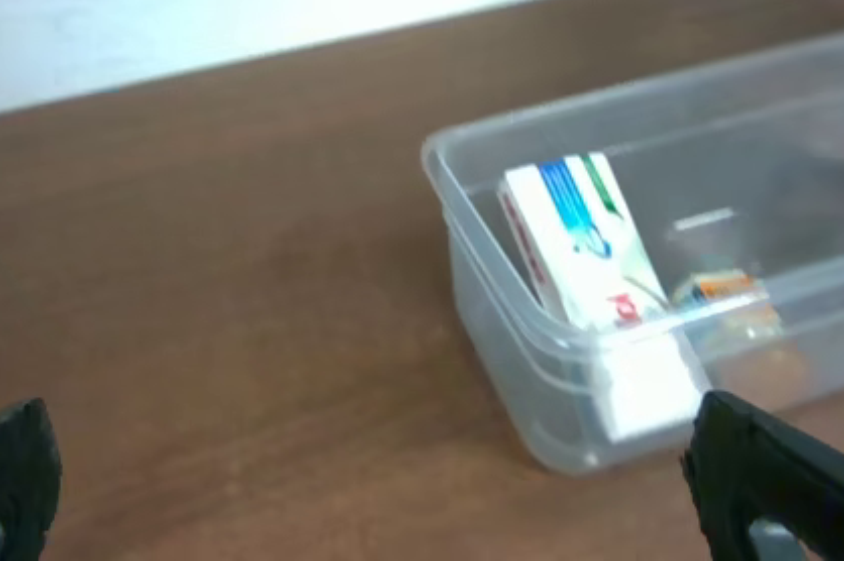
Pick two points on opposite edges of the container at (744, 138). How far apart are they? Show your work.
Real span ≈ 15.9 cm
Edge pixels: (701, 67), (786, 405)
Span in pixels = √((786 − 701)² + (405 − 67)²) = 349 px
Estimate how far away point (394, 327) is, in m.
0.339
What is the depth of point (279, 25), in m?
0.586
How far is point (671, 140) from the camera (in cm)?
33.5
